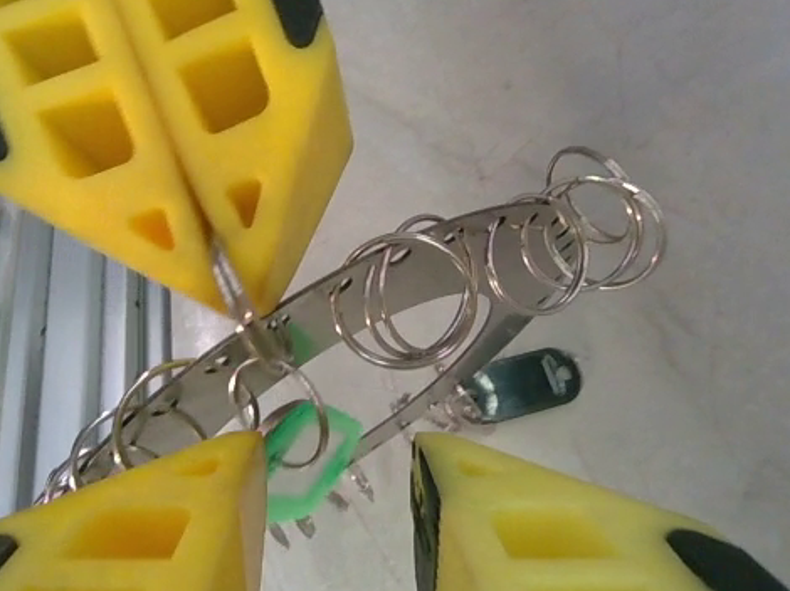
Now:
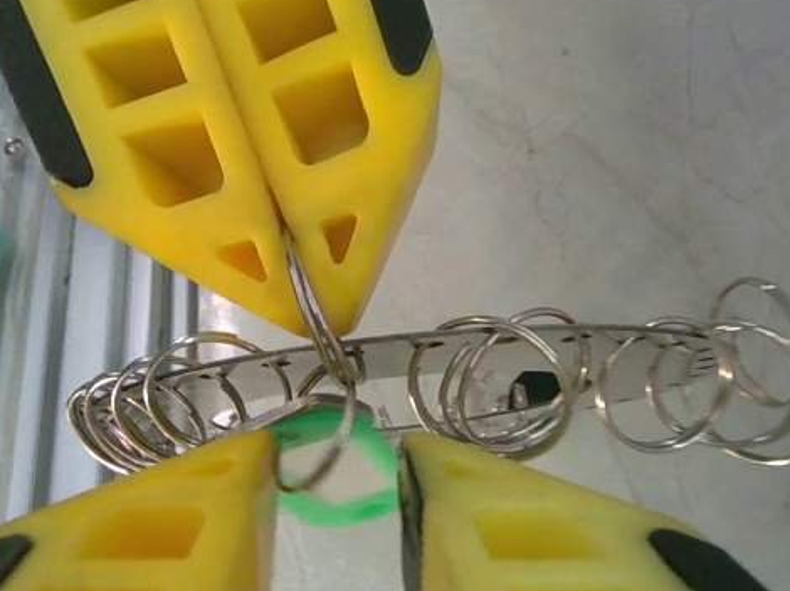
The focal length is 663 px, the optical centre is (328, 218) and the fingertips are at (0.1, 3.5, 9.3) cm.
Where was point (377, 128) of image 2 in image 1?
[276, 96]
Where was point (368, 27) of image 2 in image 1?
[264, 5]
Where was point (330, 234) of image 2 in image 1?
[239, 202]
